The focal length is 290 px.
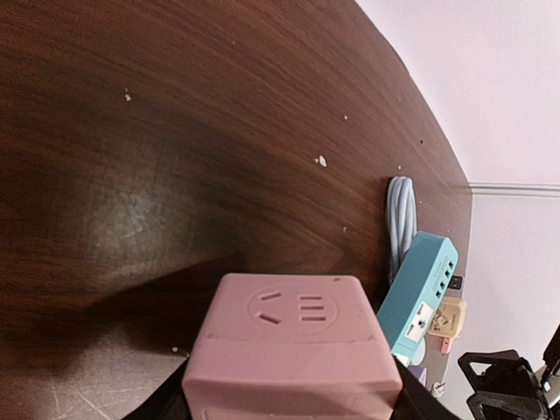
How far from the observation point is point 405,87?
0.309 metres

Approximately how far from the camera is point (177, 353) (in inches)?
4.71

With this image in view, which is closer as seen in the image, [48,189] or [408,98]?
[48,189]

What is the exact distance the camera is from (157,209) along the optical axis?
0.112 metres

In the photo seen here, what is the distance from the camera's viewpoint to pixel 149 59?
0.335 ft

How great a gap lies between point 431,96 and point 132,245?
438 millimetres

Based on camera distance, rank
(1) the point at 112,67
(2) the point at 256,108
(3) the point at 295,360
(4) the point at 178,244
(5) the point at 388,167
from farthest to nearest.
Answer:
(5) the point at 388,167, (2) the point at 256,108, (4) the point at 178,244, (1) the point at 112,67, (3) the point at 295,360

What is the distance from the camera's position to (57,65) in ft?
0.246

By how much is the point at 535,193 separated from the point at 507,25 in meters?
0.665

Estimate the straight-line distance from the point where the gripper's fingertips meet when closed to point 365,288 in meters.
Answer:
0.168

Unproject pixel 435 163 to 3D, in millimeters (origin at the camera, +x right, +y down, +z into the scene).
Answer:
(225, -84, 404)

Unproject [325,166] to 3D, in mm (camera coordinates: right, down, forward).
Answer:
(25, -35, 194)

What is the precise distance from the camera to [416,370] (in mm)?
348

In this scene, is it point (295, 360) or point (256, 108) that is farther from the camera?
point (256, 108)

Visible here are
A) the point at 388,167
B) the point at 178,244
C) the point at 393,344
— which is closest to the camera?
the point at 178,244

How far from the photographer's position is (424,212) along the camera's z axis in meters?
0.367

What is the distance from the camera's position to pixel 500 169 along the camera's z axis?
0.605 metres

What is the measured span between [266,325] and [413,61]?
0.372 m

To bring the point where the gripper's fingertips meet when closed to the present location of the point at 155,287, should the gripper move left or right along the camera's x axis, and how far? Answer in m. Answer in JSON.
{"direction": "left", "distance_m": 0.056}

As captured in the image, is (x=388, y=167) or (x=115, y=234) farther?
(x=388, y=167)

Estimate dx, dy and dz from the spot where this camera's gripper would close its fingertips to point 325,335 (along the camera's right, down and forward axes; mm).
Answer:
(10, -20, -14)

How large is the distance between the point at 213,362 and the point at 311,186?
0.135 metres

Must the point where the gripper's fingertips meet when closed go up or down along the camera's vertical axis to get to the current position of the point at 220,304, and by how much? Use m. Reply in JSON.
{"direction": "up", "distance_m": 0.025}

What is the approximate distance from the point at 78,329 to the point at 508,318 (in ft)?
3.094

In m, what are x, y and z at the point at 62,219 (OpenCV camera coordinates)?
(-0.080, 0.000, 0.084)

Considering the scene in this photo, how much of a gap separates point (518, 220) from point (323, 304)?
2.925 feet

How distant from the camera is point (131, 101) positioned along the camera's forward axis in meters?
0.099
